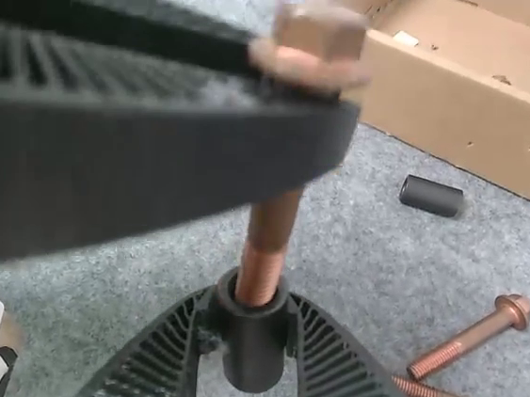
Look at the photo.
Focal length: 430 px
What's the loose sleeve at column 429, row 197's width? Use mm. 18 millimeters
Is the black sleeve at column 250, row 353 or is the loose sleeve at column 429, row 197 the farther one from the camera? The loose sleeve
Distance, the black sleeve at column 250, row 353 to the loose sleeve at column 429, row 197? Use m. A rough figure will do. 0.18 meters
